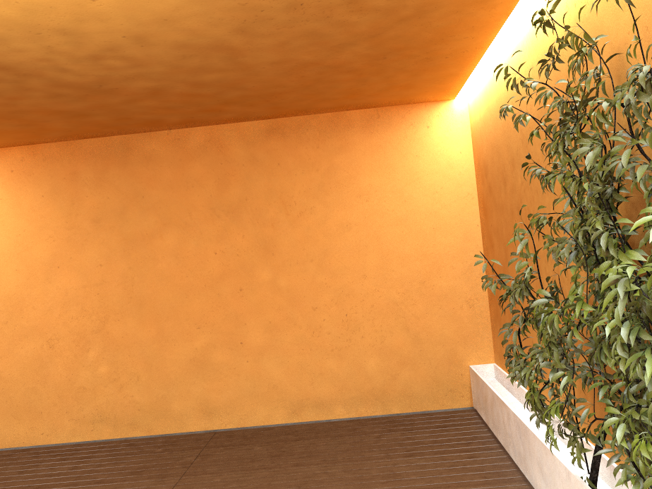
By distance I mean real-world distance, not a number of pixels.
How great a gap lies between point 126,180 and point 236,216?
1168mm

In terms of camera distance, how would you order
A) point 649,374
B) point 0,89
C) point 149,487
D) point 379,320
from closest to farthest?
point 649,374
point 0,89
point 149,487
point 379,320

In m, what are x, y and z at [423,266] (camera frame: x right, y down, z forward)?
(0.95, 0.21, 6.11)

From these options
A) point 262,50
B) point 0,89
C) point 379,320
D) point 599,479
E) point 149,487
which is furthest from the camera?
point 379,320

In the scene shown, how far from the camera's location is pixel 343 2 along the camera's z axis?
3.44 meters

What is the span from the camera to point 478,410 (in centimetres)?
583

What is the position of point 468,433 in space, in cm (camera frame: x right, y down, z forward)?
(119, 158, 523)

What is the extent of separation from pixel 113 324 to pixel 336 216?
2.47 meters

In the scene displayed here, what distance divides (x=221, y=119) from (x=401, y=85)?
1.78 meters

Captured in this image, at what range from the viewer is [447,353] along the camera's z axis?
6095mm

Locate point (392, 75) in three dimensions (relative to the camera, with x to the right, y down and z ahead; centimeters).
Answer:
(54, -136, 504)

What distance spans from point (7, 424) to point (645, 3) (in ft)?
21.3

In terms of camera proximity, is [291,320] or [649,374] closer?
[649,374]

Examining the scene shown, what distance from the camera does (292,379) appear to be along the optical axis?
20.2 feet

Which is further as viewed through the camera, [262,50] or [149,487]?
[149,487]

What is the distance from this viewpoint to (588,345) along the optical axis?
2468 mm

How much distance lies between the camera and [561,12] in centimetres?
335

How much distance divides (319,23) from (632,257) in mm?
2489

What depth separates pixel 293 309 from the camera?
6.17m

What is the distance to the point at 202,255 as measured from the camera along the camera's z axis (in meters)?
6.22

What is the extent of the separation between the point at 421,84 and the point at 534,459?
10.3 feet

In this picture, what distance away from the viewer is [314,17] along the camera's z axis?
3.63 meters
